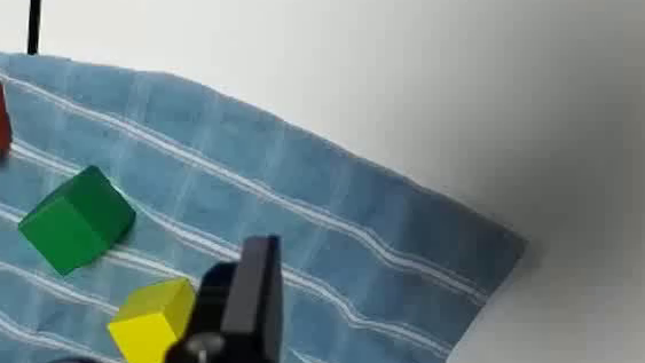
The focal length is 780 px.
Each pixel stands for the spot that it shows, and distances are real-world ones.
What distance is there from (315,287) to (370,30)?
20.1cm

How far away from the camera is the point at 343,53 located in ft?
1.660

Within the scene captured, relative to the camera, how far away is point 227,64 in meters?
0.526

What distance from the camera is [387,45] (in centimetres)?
49.7

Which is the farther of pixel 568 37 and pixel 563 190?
pixel 563 190

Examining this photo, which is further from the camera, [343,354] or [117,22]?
[343,354]

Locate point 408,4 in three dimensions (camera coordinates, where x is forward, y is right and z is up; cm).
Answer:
(48.3, 5.3, 11.0)

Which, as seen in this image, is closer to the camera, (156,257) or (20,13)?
(20,13)

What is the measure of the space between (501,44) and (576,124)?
7.2 centimetres

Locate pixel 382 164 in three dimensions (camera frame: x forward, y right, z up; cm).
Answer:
(53.6, 4.1, 1.2)

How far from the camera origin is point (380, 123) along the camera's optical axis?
0.522m

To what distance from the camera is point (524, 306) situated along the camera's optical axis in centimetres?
56.3

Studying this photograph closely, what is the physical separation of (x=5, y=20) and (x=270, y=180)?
0.215 m

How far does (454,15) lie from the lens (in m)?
0.480

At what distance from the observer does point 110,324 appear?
587 millimetres

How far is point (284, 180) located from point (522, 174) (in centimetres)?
16.4

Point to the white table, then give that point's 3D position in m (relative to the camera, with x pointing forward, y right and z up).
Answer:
(359, 20), at (0.494, 0.023, 0.102)

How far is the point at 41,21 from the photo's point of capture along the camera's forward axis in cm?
54.0
